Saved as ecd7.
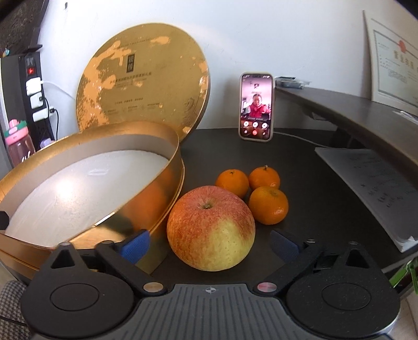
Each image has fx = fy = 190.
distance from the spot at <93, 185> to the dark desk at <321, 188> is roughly 38.0 cm
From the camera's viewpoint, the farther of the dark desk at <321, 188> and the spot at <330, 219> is the dark desk at <321, 188>.
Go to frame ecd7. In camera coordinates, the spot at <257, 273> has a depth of 16.8 cm.
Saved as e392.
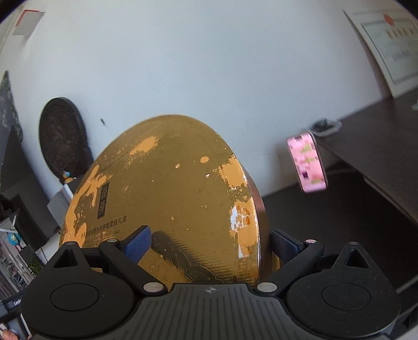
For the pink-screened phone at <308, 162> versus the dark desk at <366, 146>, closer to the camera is the dark desk.
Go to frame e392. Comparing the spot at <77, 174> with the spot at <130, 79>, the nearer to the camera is the spot at <130, 79>.
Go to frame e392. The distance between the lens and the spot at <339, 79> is 41.9 cm.
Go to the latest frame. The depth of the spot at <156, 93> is 55.3 cm.
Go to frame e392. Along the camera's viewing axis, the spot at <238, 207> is 10.8 cm out.
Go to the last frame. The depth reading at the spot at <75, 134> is 59.3 cm.
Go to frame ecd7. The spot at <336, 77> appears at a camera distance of 43.3 cm.
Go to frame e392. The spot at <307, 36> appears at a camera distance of 39.3 cm.
